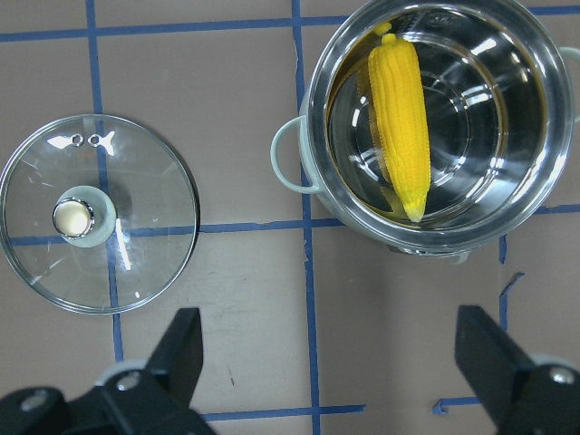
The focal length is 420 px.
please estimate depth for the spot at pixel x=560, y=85 Roughly 37.1 cm.
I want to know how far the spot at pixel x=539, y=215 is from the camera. Estimated at 51.8 cm.
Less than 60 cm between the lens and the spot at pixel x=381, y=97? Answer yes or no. yes
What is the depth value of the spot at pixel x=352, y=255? That's 51.8 cm.
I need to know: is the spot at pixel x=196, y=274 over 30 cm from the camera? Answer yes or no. yes
